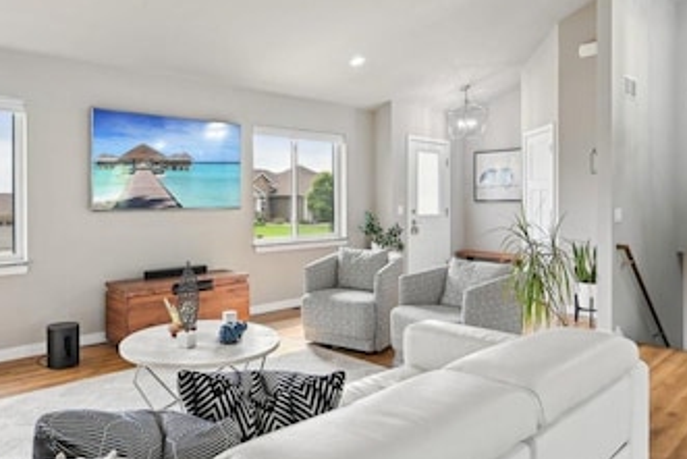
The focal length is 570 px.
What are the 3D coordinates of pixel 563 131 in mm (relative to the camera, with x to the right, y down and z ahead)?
(2076, -953, 5576)

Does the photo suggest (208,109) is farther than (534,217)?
No

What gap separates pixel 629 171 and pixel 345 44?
257 centimetres

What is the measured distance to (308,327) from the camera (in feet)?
15.7

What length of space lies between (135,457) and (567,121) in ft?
17.3

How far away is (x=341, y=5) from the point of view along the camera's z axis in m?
4.26

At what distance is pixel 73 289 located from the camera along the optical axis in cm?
458

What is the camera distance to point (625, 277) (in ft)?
15.5

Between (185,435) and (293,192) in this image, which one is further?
(293,192)

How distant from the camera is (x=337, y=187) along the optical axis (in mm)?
6827

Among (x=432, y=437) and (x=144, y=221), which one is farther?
(x=144, y=221)

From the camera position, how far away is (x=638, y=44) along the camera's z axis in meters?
4.92

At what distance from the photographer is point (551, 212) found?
6075 millimetres

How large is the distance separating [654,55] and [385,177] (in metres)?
3.00

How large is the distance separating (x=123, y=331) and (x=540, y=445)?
3.75m

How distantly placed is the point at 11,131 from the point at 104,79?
2.86 feet

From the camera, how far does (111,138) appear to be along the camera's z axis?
4699 millimetres

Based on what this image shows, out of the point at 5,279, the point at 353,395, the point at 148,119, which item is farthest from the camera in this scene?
the point at 148,119

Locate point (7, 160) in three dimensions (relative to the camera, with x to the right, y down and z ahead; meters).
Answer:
(-2.63, -0.54, 4.21)

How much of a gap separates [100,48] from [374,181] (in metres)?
3.72

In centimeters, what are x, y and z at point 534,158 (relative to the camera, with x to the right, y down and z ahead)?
(209, -81, 647)

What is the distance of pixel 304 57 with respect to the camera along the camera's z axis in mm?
5099

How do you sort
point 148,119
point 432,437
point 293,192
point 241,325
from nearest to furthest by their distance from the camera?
point 432,437 < point 241,325 < point 148,119 < point 293,192
